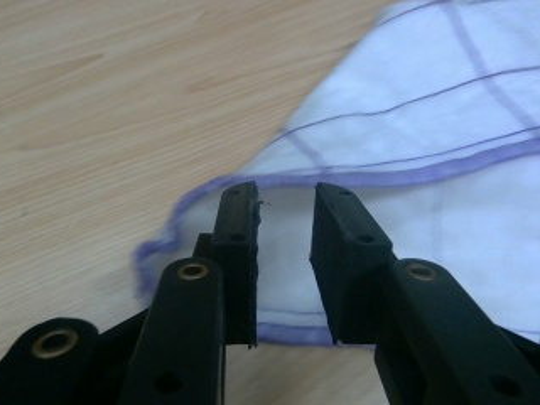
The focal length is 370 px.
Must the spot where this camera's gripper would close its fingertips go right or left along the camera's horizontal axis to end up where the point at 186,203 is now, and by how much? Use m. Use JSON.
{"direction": "left", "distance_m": 0.042}

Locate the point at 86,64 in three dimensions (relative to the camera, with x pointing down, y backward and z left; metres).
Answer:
(-0.082, -0.212, 0.109)

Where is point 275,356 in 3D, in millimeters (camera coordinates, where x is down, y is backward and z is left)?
(56, -134, -2)

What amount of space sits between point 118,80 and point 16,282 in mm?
121

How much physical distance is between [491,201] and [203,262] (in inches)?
5.54

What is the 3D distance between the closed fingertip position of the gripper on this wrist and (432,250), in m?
0.075

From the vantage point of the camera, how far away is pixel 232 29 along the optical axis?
9.01 inches

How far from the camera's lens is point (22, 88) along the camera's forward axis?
20.2 centimetres

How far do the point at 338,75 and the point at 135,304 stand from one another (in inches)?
6.12

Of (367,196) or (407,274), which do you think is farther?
(367,196)

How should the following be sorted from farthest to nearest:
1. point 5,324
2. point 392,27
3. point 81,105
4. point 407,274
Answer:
1. point 392,27
2. point 81,105
3. point 5,324
4. point 407,274

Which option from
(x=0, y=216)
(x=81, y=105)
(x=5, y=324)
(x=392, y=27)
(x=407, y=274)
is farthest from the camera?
(x=392, y=27)

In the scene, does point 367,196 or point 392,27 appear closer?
point 367,196

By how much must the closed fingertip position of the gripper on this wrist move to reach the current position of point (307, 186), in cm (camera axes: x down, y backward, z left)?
(-1.5, -5.3, -1.3)

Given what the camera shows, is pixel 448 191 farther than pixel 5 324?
Yes

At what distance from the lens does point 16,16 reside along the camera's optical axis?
0.774 ft

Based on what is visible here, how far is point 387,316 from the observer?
0.075 meters

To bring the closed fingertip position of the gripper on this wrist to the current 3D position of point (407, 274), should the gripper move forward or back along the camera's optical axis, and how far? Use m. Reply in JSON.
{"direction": "back", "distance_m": 0.041}

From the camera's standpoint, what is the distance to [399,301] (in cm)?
6.8

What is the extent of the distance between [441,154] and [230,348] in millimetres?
127

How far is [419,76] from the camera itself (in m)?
0.202

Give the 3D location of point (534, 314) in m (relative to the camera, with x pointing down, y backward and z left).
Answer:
(0.043, -0.143, -0.100)

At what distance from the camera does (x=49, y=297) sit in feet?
0.469

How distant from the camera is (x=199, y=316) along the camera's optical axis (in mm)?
60

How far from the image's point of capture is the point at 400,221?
159mm

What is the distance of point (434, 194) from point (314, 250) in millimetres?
87

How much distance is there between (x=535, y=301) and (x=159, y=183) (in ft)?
0.538
